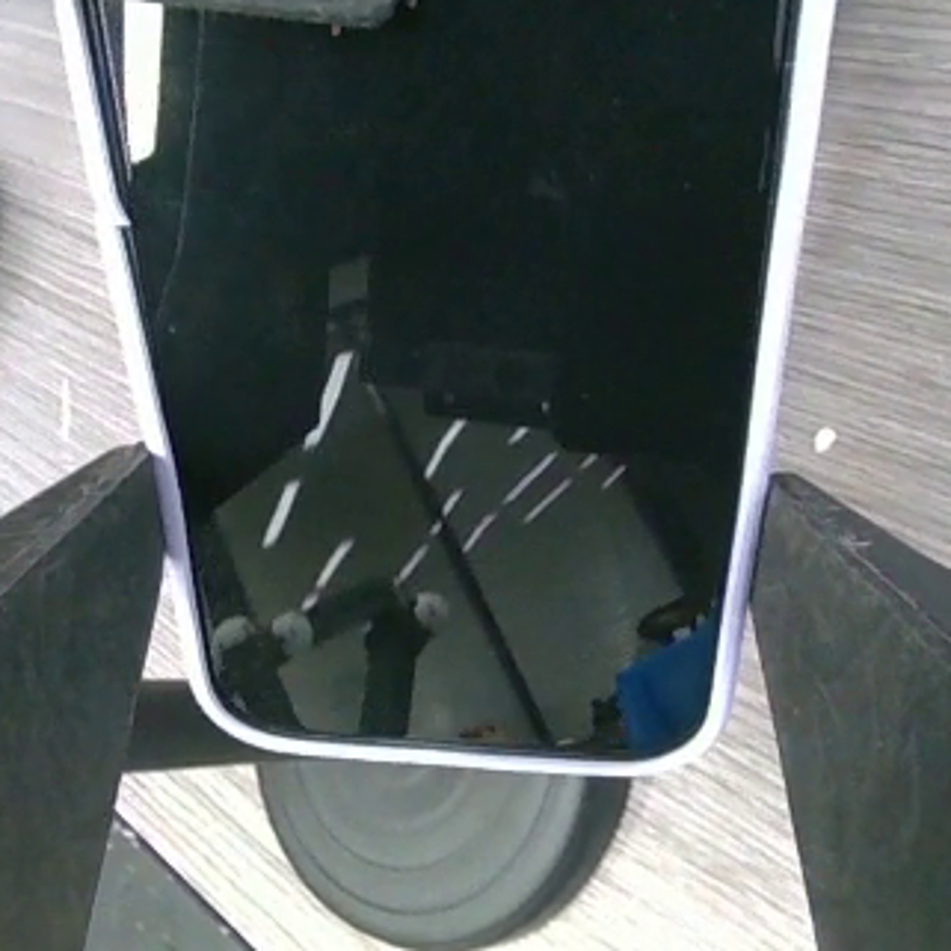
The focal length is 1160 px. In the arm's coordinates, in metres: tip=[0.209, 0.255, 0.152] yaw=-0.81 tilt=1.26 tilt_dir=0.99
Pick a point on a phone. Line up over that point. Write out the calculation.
Phone: pixel (454, 262)
Spot straight below the gripper: (454, 497)
Gap right in the picture: about 0.019 m
Gap up in the picture: about 0.020 m
Picture right, in the arm's axes = (cos(yaw), sin(yaw)) = (cos(-0.81), sin(-0.81)) = (0.689, -0.724)
Picture up, in the arm's axes = (-sin(yaw), cos(yaw)) = (0.724, 0.689)
Move = gap right * picture right + gap up * picture up = 0.019 * (0.689, -0.724) + 0.020 * (0.724, 0.689) = (0.028, 0.000) m
Target = tip + move = (0.209, 0.255) + (0.028, 0.000) = (0.237, 0.255) m
Length of the move = sqrt(0.028^2 + 0.000^2) = 0.028 m
Lined up to begin with (within 0.02 m)? 0.028 >= 0.02, so no
